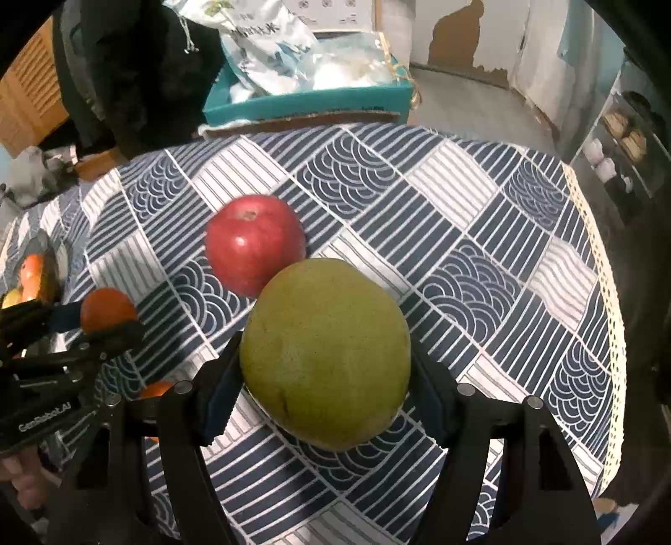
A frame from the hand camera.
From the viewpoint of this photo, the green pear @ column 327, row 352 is 7.4 cm away.
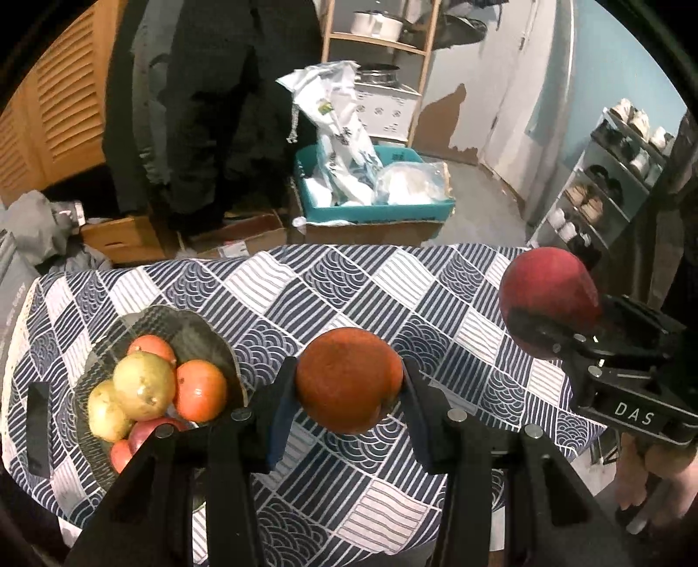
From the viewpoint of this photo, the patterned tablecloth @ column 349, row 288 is 36.7 cm away.
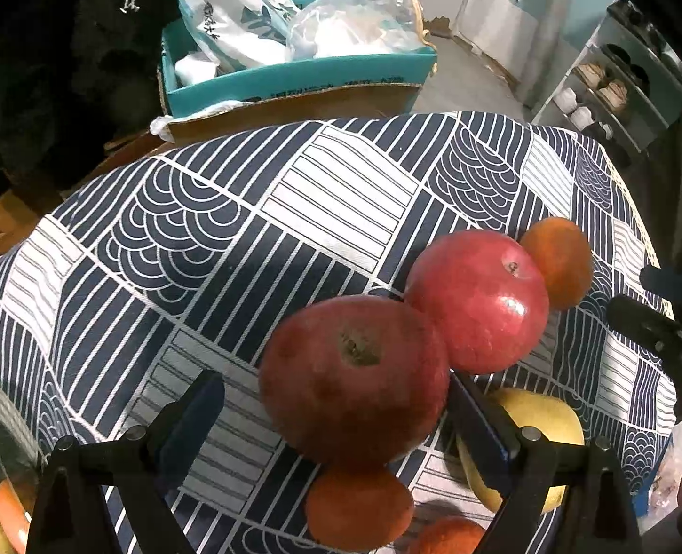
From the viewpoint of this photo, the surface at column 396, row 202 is 17.2 cm away.
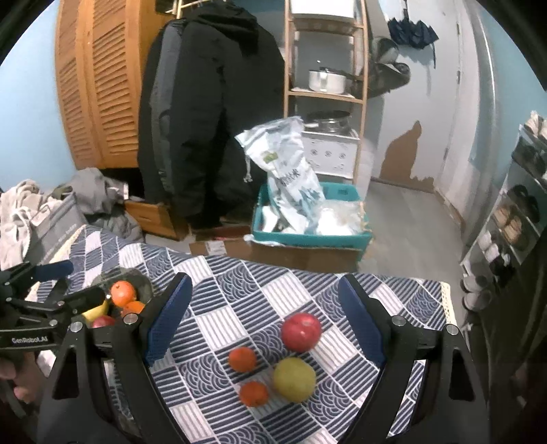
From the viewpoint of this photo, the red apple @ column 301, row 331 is 29.9 cm away.
